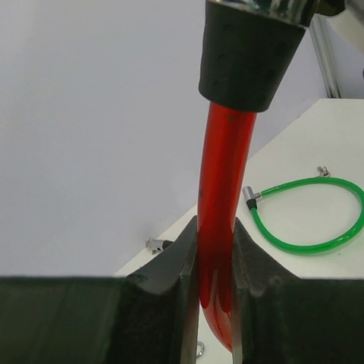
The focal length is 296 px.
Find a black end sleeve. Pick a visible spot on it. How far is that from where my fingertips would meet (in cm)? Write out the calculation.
Where the fingertips would meet: at (215, 222), depth ~ 14.9 cm
Black end sleeve: at (247, 53), depth ~ 6.7 cm
Forward = object depth - fingertip depth = 6.7 - 14.9 = -8.2 cm
Right of the fingertips ~ 0.9 cm
Down from the fingertips ~ -4.9 cm
Total distance = sqrt(forward**2 + right**2 + down**2) = sqrt((-8.2)**2 + 0.9**2 + (-4.9)**2) = 9.6 cm
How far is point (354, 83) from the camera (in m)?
0.82
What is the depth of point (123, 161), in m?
0.61
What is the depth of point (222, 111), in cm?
7.7
